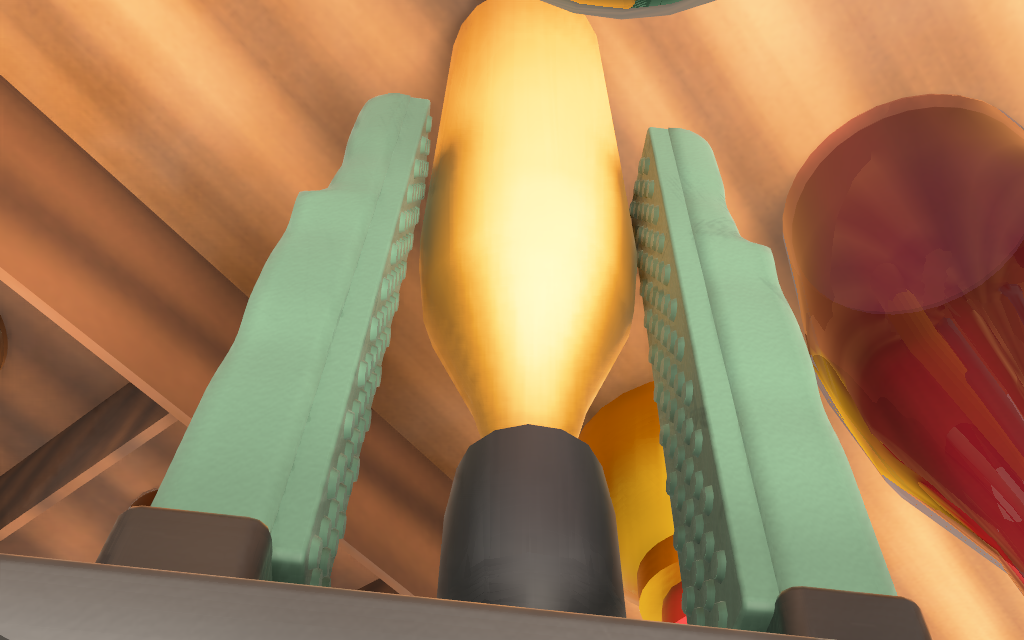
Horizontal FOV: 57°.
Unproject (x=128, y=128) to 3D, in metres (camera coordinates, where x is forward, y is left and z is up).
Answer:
(0.255, 0.104, 0.052)

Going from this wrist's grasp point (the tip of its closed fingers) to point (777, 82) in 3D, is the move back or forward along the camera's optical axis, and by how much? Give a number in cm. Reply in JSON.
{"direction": "forward", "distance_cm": 7.4}

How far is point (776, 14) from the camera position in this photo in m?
0.230

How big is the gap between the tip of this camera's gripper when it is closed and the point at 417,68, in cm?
8.8

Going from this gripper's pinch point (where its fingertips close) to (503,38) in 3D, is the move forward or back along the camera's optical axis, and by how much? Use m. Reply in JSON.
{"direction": "forward", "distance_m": 0.027}

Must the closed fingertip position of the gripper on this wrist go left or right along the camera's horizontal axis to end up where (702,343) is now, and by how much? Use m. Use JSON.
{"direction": "right", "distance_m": 0.019}

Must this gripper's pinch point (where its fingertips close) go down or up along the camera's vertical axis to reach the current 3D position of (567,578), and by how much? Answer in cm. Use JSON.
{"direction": "down", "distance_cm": 5.4}

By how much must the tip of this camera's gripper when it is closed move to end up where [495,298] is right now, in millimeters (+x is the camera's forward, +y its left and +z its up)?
(-38, 6, -26)

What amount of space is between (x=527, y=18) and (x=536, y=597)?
0.142 meters

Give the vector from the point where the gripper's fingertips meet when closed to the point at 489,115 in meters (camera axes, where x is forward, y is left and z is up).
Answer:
(-0.003, 0.008, 0.006)

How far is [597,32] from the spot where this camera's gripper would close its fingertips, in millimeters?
83

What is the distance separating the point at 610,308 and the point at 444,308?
2.4cm

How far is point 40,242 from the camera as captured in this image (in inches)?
9.04

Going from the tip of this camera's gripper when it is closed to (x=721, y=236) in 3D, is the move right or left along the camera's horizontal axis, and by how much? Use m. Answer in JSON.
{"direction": "right", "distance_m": 0.025}

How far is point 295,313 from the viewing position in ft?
0.344

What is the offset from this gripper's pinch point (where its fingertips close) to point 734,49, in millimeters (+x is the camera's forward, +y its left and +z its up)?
(70, -52, 39)

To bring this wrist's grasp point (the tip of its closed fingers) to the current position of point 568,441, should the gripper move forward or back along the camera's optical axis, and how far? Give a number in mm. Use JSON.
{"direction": "back", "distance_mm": 57}

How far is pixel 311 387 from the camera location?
9.5cm

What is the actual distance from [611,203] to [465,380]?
3.9 cm

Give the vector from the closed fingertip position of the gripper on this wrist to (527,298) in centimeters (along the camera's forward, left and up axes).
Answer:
(-3.9, 0.2, -2.6)
